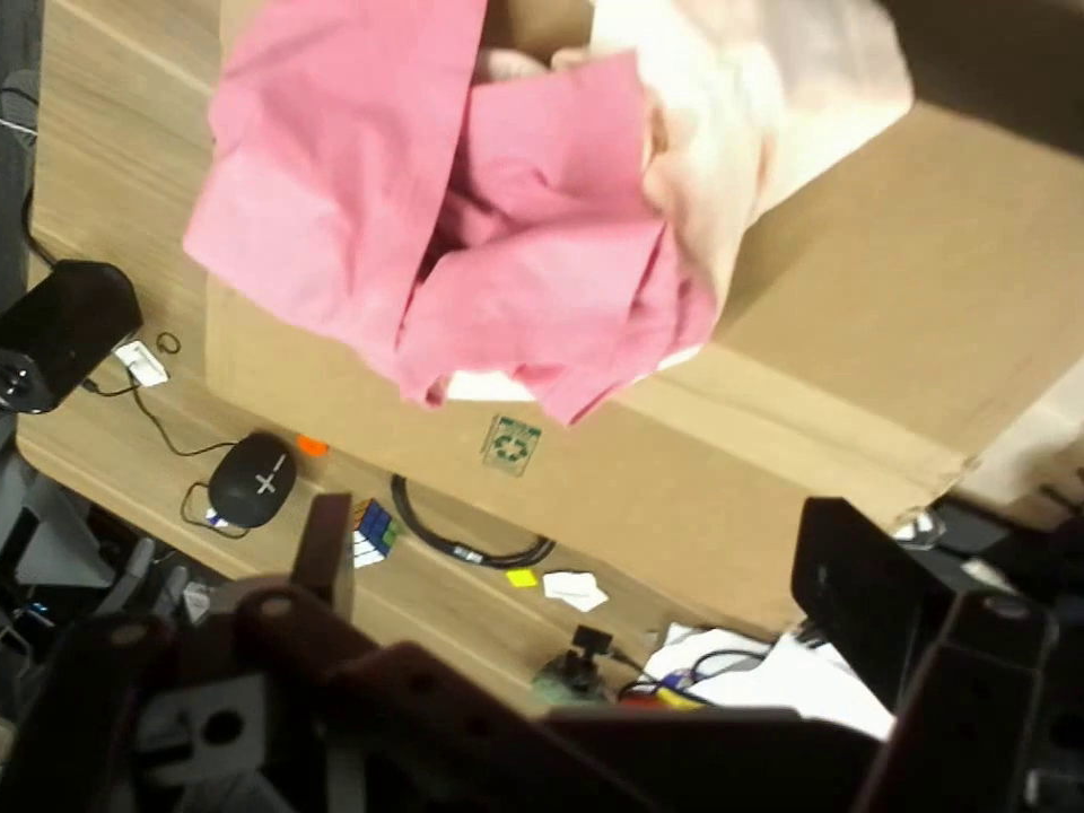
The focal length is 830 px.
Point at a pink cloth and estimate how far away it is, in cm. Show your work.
Position in the image: (390, 167)
Opposite edges: (215, 154), (675, 245)
Size in the image = √((675 - 215)² + (245 - 154)²) = 469 px
Actual size ≈ 21.0 cm
Depth = focal length · actual size / size in the image = 830 · 21.0 / 469 = 37.2 cm
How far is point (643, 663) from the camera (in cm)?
111.6
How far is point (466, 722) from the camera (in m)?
0.085
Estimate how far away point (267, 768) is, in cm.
11.3
